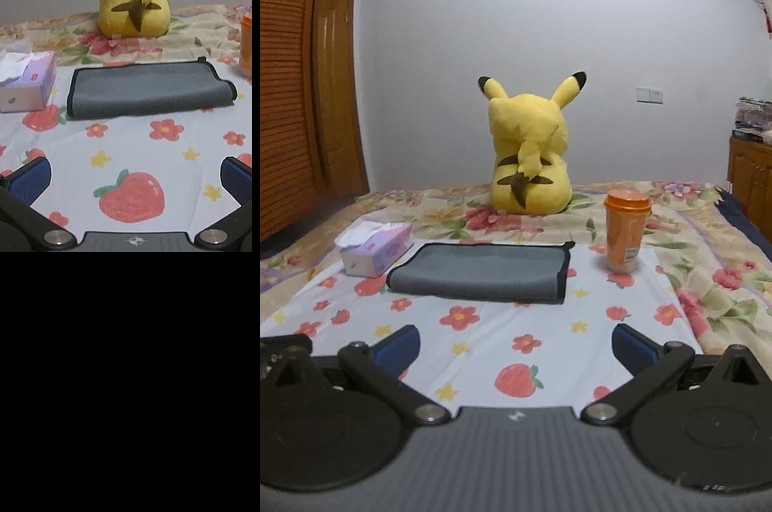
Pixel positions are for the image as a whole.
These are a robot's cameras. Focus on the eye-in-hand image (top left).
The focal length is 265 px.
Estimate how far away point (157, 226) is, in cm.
25.5
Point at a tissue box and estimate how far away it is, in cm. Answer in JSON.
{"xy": [27, 85], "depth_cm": 41.6}
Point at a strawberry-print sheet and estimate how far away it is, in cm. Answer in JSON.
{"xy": [135, 154], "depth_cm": 35.2}
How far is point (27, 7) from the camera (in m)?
1.597
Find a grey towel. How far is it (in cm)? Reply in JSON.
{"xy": [149, 89], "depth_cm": 47.5}
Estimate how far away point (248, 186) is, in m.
0.106
